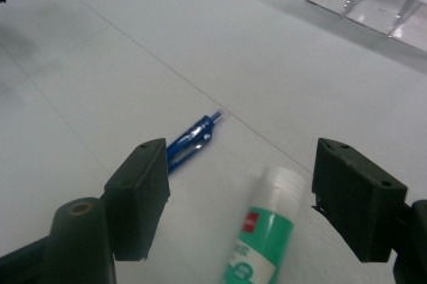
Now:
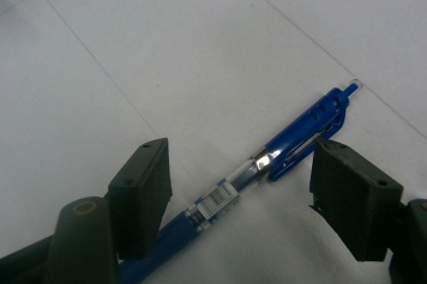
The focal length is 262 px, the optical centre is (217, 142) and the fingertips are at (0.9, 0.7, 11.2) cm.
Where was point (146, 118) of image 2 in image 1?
[94, 152]
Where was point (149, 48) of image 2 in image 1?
[96, 105]
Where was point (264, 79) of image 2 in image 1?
[167, 116]
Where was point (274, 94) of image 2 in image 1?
[172, 124]
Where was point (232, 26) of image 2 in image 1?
[148, 86]
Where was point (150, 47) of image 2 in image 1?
[96, 104]
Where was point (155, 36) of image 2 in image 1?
[100, 97]
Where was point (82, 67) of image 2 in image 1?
[52, 122]
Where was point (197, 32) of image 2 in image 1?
[126, 93]
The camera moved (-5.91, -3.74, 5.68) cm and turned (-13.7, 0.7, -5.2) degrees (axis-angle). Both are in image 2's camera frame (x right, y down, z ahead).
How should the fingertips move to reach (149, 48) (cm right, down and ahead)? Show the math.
Same point in image 1: (96, 105)
Lens distortion: small
With the camera's turn undone = (96, 105) rotated by (13.7, -0.7, 5.2) degrees = (90, 25)
Parallax in x = 90 − 149 = -59 px
Pixels from centre = 90 − 217 = -127 px
Depth = (focal length × move right − pixels from centre × move ahead) ÷ parallax = (262 × (-5.91) − (-127) × 5.68) ÷ (-59) = (-1548.42 − (-721.36)) ÷ (-59) = -827.06 ÷ (-59) = 14.0 cm
Right of the camera = (x − centre x) × depth ÷ focal length = (149 − 217) × 14.0 ÷ 262 = -3.6 cm
Down from the camera = (y − centre y) × depth ÷ focal length = (48 − 142) × 14.0 ÷ 262 = -5.0 cm
From the fingertips = (right, down, depth) − fingertips = (-3.6, -5.0, 14.0) − (0.9, 0.7, 11.2) = (-4.5, -5.7, 2.8) cm
Would the fingertips close on that exact spot? no
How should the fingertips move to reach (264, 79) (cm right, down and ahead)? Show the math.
Same point in image 1: (167, 116)
Lens distortion: small
With the camera's turn undone = (167, 116) rotated by (13.7, -0.7, 5.2) degrees = (166, 45)
Parallax in x = 166 − 264 = -98 px
Pixels from centre = 166 − 217 = -51 px
Depth = (focal length × move right − pixels from centre × move ahead) ÷ parallax = (262 × (-5.91) − (-51) × 5.68) ÷ (-98) = (-1548.42 − (-289.68)) ÷ (-98) = -1258.74 ÷ (-98) = 12.8 cm
Right of the camera = (x − centre x) × depth ÷ focal length = (264 − 217) × 12.8 ÷ 262 = 2.3 cm
Down from the camera = (y − centre y) × depth ÷ focal length = (79 − 142) × 12.8 ÷ 262 = -3.1 cm
From the fingertips = (right, down, depth) − fingertips = (2.3, -3.1, 12.8) − (0.9, 0.7, 11.2) = (1.4, -3.8, 1.6) cm
Would the fingertips close on that exact spot? no
